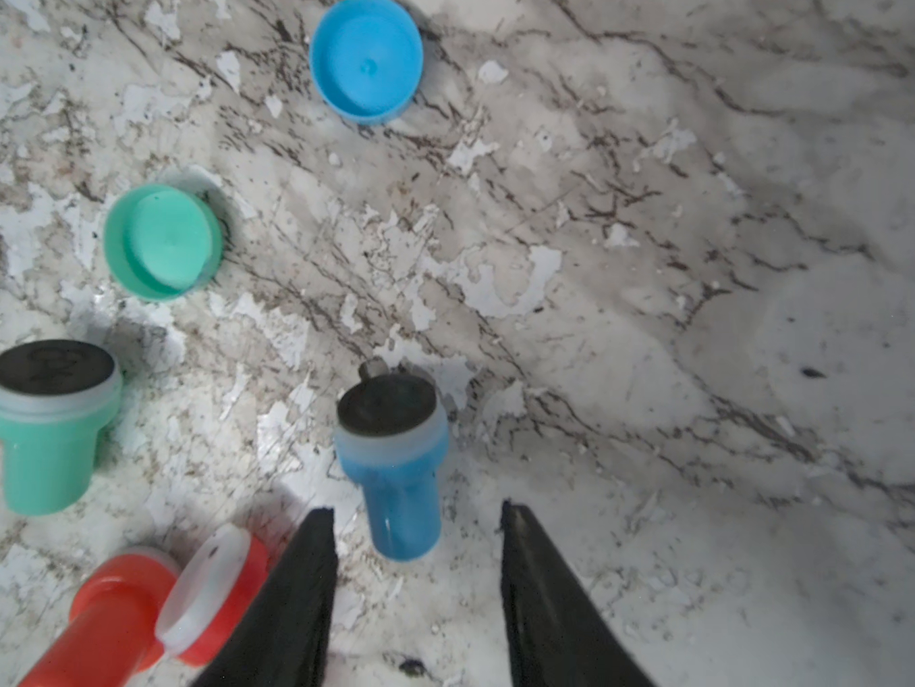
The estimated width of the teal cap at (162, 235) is 2.9 centimetres.
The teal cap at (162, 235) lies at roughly 11.6 centimetres from the camera.
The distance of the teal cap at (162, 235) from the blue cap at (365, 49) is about 6.7 centimetres.
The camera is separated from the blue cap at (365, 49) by 11.2 centimetres.
